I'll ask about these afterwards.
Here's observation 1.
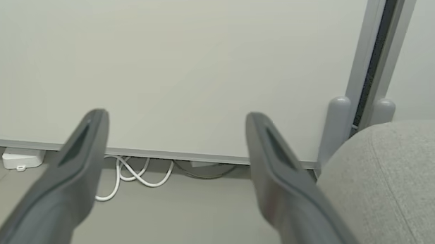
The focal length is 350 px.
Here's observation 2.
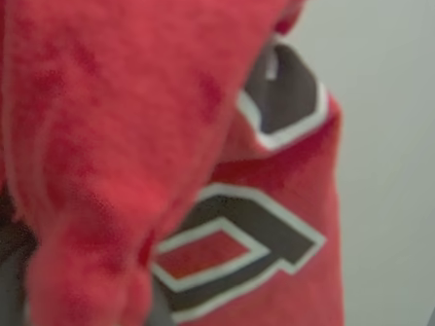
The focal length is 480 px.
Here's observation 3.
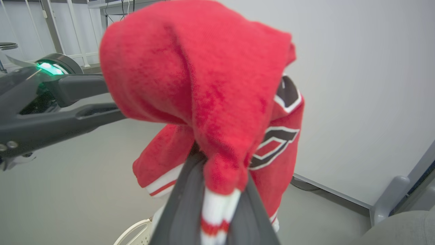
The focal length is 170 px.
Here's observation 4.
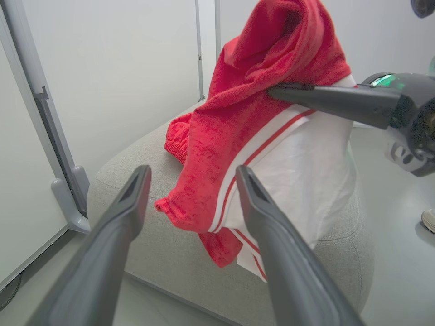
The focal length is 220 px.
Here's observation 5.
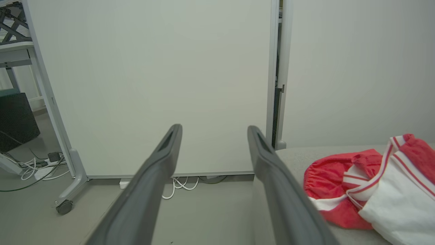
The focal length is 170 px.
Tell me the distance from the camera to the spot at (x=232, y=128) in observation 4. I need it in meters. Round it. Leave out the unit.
0.17
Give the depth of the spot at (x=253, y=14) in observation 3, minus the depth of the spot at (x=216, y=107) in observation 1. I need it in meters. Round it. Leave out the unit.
-0.15
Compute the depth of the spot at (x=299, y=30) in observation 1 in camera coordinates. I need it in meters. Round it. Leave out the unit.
0.63
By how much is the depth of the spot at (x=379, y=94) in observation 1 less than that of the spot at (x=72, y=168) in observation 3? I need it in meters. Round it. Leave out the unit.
0.11
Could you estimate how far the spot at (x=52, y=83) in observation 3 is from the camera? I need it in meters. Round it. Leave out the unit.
0.13
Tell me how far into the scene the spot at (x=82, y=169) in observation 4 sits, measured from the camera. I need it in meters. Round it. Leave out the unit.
0.72
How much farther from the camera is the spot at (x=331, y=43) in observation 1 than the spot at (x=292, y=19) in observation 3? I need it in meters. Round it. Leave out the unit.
0.13
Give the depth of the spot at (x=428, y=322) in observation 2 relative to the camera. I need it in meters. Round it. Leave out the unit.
1.21
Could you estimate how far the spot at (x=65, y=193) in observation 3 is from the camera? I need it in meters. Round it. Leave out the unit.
0.68
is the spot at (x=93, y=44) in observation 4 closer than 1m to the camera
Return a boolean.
True
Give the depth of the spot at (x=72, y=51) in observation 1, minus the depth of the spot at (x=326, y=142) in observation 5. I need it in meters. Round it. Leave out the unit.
-0.12
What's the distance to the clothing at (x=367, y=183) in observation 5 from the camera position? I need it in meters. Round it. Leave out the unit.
0.24
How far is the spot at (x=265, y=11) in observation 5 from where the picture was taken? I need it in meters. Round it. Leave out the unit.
0.60
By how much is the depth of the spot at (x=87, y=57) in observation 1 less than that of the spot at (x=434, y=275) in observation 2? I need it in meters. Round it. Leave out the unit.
0.52
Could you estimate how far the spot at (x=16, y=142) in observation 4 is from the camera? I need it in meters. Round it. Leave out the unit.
0.51
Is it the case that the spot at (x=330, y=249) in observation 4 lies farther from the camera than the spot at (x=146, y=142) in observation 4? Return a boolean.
False
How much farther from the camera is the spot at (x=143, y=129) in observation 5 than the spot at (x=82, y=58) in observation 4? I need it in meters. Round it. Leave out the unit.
0.13
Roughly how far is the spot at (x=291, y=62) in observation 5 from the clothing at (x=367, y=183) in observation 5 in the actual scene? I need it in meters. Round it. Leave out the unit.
0.54
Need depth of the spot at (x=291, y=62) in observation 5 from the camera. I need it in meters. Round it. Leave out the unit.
0.66
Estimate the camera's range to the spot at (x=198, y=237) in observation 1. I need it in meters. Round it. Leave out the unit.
0.69
